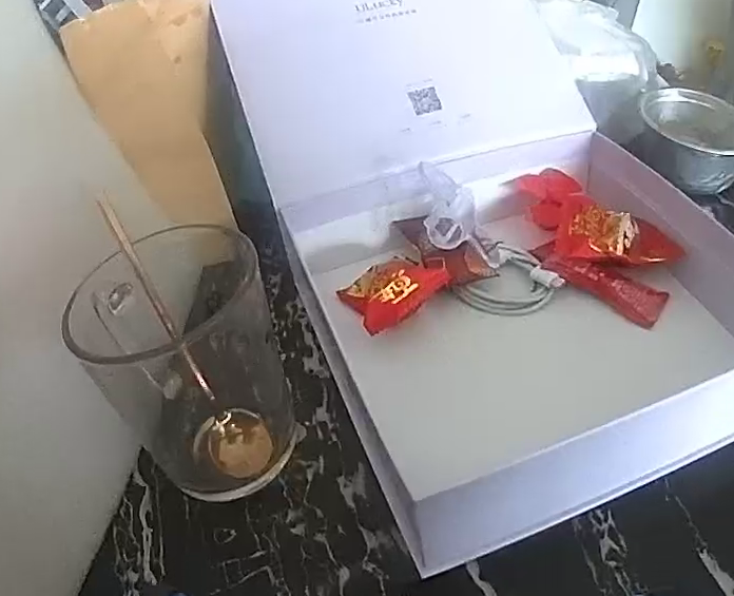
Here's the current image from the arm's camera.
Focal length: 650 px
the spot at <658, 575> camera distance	238 millimetres
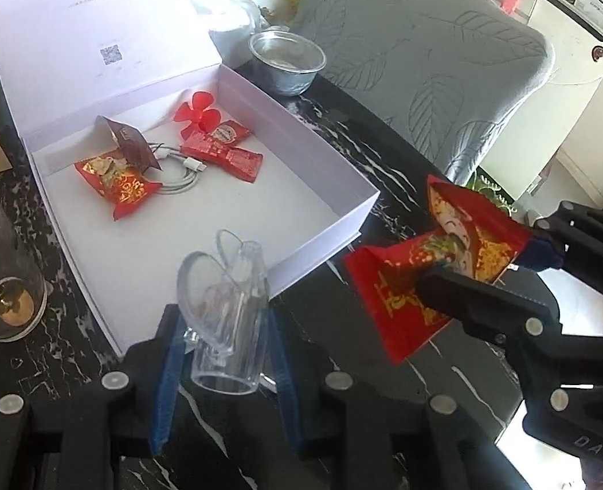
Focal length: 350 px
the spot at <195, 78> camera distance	326 millimetres
